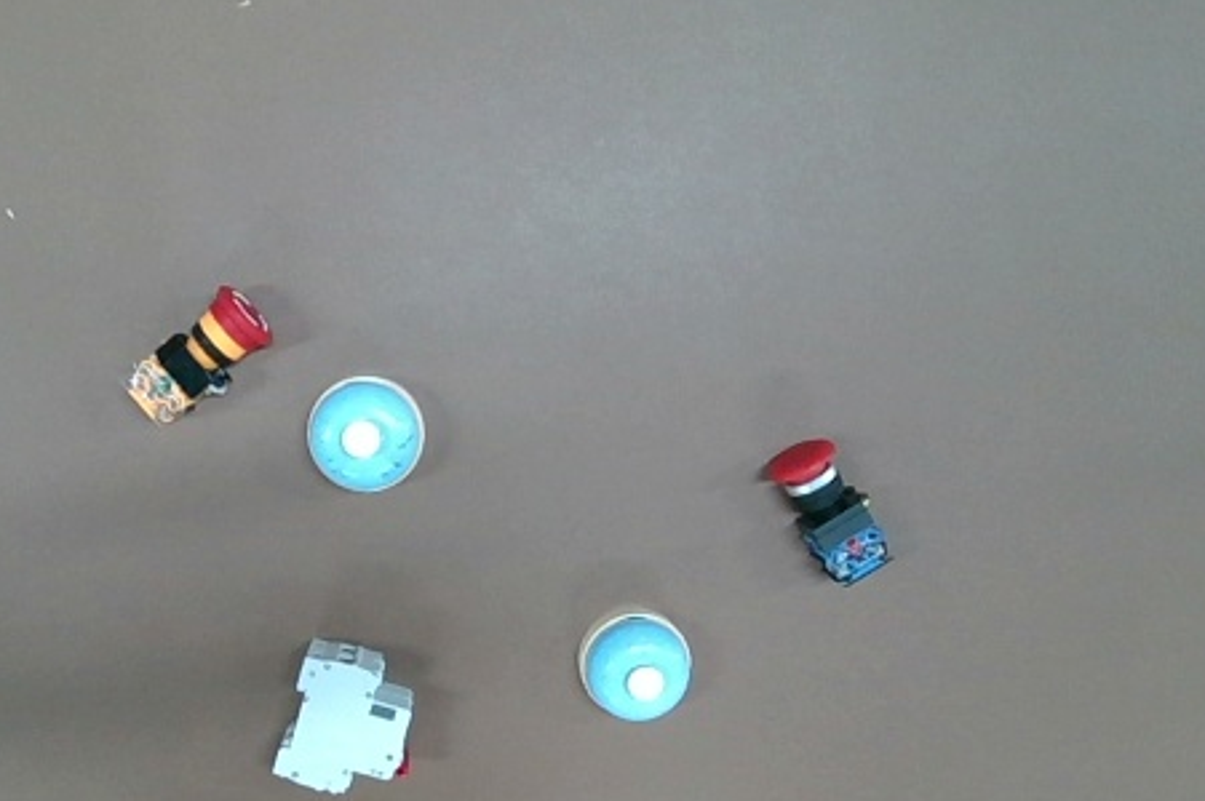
What distance is the breaker from the camera at (inches)?
22.8 inches
teleop here, will the breaker fit between the pads at 2 inches open?
No
